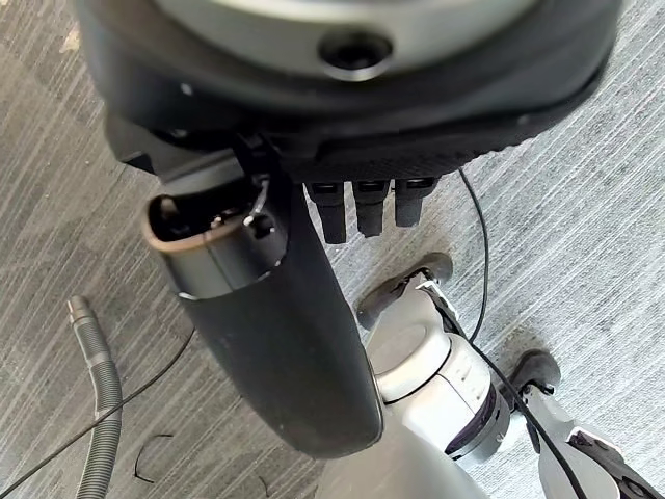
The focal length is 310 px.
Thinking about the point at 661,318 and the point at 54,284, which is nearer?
the point at 661,318

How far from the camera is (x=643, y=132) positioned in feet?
1.580

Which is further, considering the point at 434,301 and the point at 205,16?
the point at 434,301

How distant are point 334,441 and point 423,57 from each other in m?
0.094

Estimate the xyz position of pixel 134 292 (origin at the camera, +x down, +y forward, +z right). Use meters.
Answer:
(0.068, 0.663, -0.412)

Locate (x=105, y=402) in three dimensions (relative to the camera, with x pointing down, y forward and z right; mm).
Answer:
(293, 647, -463)

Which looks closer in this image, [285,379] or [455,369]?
[285,379]

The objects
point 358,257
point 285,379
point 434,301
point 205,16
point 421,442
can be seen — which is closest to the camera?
point 205,16

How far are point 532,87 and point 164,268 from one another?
7.0 cm

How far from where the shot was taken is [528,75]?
45 millimetres

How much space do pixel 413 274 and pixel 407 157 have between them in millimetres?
478

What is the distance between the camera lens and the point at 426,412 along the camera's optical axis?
227 millimetres

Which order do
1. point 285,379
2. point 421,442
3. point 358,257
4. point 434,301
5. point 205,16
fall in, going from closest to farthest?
point 205,16, point 285,379, point 421,442, point 434,301, point 358,257

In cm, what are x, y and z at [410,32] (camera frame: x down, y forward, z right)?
(-2.9, 4.0, 1.0)

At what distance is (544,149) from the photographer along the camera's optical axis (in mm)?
512

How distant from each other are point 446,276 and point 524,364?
8.07 inches

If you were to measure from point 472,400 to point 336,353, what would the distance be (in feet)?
0.681

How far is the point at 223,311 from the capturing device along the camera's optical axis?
64 mm

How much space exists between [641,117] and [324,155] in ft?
2.200

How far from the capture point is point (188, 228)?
0.064 m

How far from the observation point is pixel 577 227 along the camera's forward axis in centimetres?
51.8

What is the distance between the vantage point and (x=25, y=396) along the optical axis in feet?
2.629

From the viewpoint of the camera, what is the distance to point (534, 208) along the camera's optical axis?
52.6 centimetres
